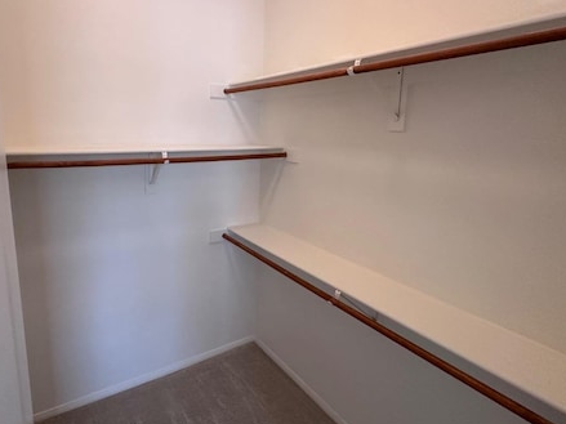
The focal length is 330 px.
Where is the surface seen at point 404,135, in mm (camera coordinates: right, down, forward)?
(453, -302, 1343)

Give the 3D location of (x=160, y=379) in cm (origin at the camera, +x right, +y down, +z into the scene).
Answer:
(-74, 99, 195)

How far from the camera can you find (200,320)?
2072 mm

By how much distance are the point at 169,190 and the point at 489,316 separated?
4.81 feet

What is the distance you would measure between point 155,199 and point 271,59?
1.07 meters

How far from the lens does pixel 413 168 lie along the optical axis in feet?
4.39

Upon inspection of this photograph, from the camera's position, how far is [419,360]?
56.5 inches

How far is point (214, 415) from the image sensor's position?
1.76 meters

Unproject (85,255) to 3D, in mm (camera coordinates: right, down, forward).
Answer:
(-1004, 221, 1549)

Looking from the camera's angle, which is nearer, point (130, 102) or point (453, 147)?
point (453, 147)

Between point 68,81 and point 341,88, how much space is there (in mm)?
1257

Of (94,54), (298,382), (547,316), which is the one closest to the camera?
(547,316)

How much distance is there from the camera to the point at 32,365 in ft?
4.98

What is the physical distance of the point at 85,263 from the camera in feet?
5.11

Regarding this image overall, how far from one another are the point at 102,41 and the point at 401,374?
198cm

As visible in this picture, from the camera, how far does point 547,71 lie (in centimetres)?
101

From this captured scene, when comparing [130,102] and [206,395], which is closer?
[130,102]

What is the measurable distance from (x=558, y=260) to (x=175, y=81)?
1672mm

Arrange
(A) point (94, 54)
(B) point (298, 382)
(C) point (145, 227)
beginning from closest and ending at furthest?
(A) point (94, 54)
(C) point (145, 227)
(B) point (298, 382)

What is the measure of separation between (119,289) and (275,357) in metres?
1.09

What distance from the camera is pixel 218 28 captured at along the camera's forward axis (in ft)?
5.67

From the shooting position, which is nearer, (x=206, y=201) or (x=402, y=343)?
(x=402, y=343)

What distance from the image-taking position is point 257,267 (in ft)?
7.39
